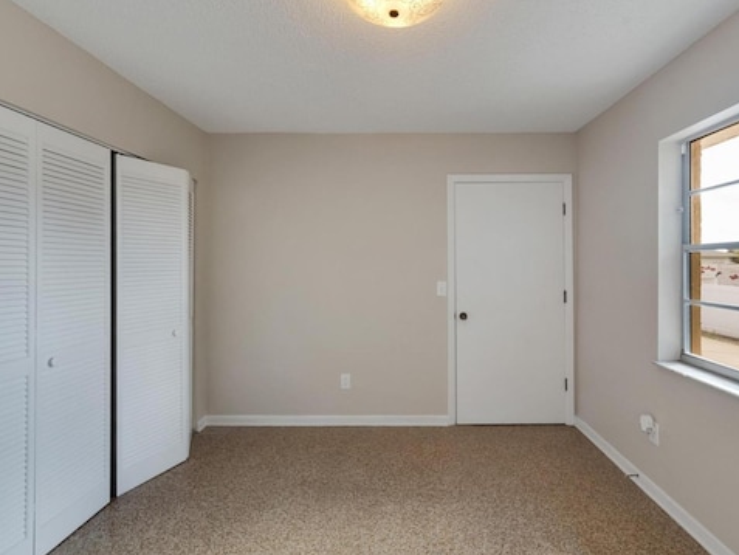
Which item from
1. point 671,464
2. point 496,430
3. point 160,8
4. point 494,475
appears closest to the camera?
point 160,8

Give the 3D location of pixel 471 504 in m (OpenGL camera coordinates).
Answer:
(0.59, -1.28, -2.22)

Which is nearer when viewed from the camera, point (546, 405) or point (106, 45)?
point (106, 45)

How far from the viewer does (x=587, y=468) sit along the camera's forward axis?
2521 millimetres

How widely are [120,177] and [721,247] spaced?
10.6 ft

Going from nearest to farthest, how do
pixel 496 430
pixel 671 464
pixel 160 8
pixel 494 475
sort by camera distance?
1. pixel 160 8
2. pixel 671 464
3. pixel 494 475
4. pixel 496 430

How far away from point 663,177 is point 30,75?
3182 millimetres

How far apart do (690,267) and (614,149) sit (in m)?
0.97

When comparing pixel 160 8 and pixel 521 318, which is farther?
pixel 521 318

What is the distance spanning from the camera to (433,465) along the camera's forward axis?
266 cm

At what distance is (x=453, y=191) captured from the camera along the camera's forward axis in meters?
3.25

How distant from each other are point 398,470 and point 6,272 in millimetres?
2303

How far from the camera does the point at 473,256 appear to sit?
3.25 m

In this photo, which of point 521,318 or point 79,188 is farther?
point 521,318

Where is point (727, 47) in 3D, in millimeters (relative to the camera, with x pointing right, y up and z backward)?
(1573, 1009, -1597)

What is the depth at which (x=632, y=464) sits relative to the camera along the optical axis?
2.39 m

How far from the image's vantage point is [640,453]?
2309 mm

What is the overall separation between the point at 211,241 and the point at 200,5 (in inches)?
79.4

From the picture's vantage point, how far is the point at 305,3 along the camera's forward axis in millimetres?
1631

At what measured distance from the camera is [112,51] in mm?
2101

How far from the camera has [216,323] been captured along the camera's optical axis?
3.43m

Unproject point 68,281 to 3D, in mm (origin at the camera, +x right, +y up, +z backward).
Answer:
(-1469, -16, -2061)

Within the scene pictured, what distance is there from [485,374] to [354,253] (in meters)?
1.50
